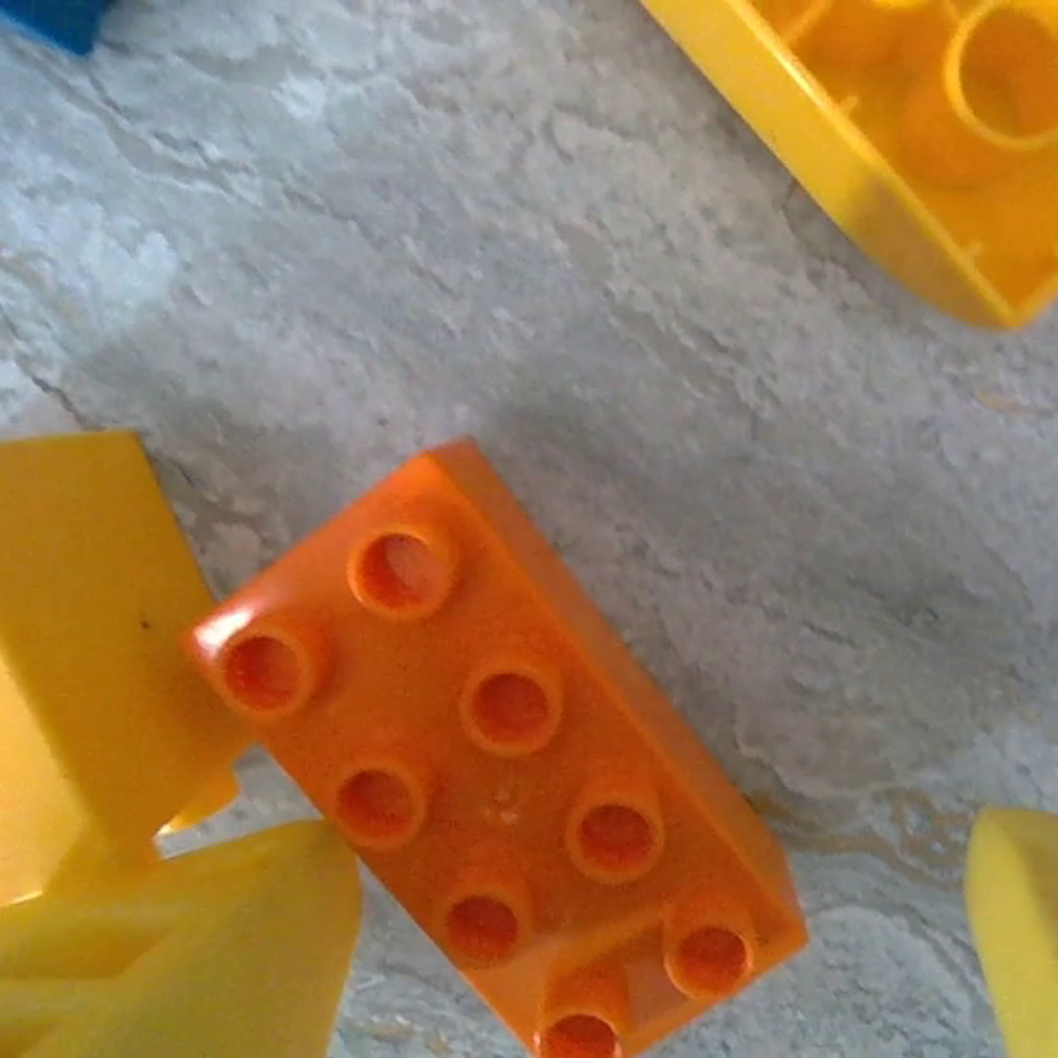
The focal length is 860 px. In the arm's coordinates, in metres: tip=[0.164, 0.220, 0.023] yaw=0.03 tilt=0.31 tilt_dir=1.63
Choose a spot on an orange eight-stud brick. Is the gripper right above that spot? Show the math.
Orange eight-stud brick: at (497, 772)
Going straight down, the gripper lands at: (662, 855)
Error right in the picture ~ -0.016 m
Error up in the picture ~ 0.014 m
Picture right, in the arm's axes = (cos(yaw), sin(yaw)) = (cos(0.03), sin(0.03)) = (1.000, 0.030)
Picture up, in the arm's axes = (-sin(yaw), cos(yaw)) = (-0.030, 1.000)
Move = error right * picture right + error up * picture up = -0.016 * (1.000, 0.030) + 0.014 * (-0.030, 1.000) = (-0.016, 0.014) m
Target = tip + move = (0.164, 0.220) + (-0.016, 0.014) = (0.148, 0.234) m
Length of the move = sqrt((-0.016)**2 + 0.014**2) = 0.021 m
Lined up (within 0.02 m)? 0.021 >= 0.02, so no
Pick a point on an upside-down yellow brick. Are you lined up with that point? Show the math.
Upside-down yellow brick: at (979, 133)
Going straight down, the gripper lands at: (662, 855)
Error right in the picture ~ 0.028 m
Error up in the picture ~ 0.071 m
Picture right, in the arm's axes = (cos(yaw), sin(yaw)) = (cos(0.03), sin(0.03)) = (1.000, 0.030)
Picture up, in the arm's axes = (-sin(yaw), cos(yaw)) = (-0.030, 1.000)
Move = error right * picture right + error up * picture up = 0.028 * (1.000, 0.030) + 0.071 * (-0.030, 1.000) = (0.026, 0.072) m
Target = tip + move = (0.164, 0.220) + (0.026, 0.072) = (0.190, 0.292) m
Length of the move = sqrt(0.026**2 + 0.072**2) = 0.077 m
Lined up (within 0.02 m)? 0.077 >= 0.02, so no
